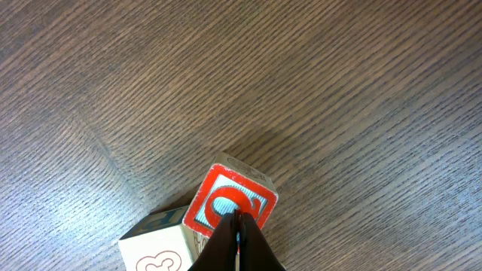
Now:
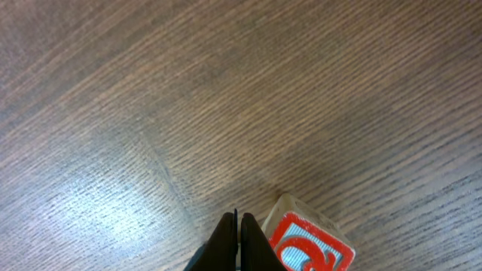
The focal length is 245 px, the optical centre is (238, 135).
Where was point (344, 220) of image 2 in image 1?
[278, 172]
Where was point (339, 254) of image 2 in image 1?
[264, 199]
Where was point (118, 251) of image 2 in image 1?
[65, 232]
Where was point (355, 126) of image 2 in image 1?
[279, 84]
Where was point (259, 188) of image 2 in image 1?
[196, 152]
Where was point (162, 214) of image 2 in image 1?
[105, 189]
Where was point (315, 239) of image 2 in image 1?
[242, 187]
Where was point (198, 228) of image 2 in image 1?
[142, 199]
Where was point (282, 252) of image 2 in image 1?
[212, 203]
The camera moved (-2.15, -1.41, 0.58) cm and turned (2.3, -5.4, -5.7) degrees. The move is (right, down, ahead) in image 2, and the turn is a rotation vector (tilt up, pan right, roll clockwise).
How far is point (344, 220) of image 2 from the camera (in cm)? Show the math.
Match in image 1: (278, 172)
Lens distortion: small
Corrected for the turn = (278, 172) rotated by (-2.3, 5.4, 5.7) degrees = (298, 188)
Parallax in x = 298 - 344 = -46 px
Pixels from centre = 298 - 238 = 60 px
Depth = (focal length * move right - pixels from centre * move ahead) / parallax = (245 * (-2.15) - 60 * 0.58) / (-46) = (-526.75 - 34.8) / (-46) = -561.55 / (-46) = 12.2 cm
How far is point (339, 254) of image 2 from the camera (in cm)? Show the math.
Match in image 1: (264, 199)
Lens distortion: small
Corrected for the turn = (264, 199) rotated by (-2.3, 5.4, 5.7) degrees = (281, 214)
Parallax in x = 281 - 339 = -58 px
Pixels from centre = 281 - 238 = 43 px
Depth = (focal length * move right - pixels from centre * move ahead) / parallax = (245 * (-2.15) - 43 * 0.58) / (-58) = (-526.75 - 24.94) / (-58) = -551.69 / (-58) = 9.5 cm
